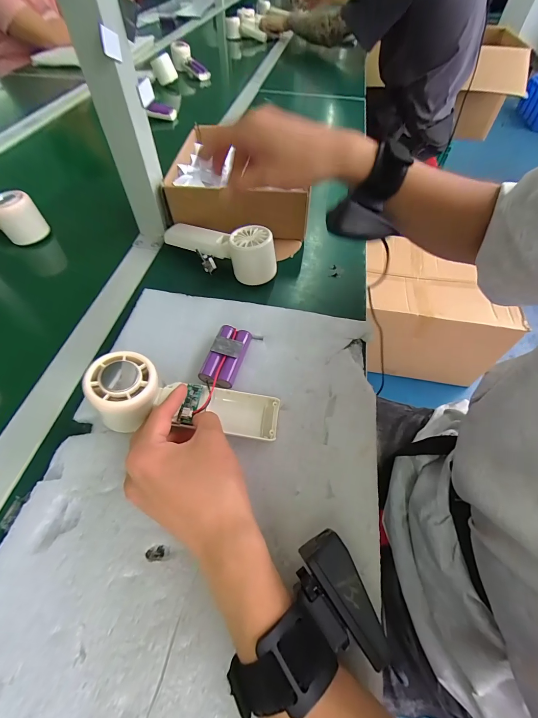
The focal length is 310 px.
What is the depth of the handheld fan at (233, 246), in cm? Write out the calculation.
Endpoints: (164, 241), (274, 244)
Real span ≈ 14.7 cm
Span in the image = √((274 − 164)² + (244 − 241)²) = 110 px
Depth = focal length × real span / span in the image = 310 × 14.7 / 110 = 41.4 cm
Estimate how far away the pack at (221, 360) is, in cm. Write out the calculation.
Endpoints: (235, 328), (210, 386)
Real span ≈ 6.5 cm
Span in the image = √((235 − 210)² + (386 − 328)²) = 63 px
Depth = focal length × real span / span in the image = 310 × 6.5 / 63 = 32.0 cm
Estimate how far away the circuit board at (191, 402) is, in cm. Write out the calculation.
Endpoints: (196, 384), (183, 425)
Real span ≈ 3.9 cm
Span in the image = √((196 − 183)² + (425 − 384)²) = 43 px
Depth = focal length × real span / span in the image = 310 × 3.9 / 43 = 28.1 cm
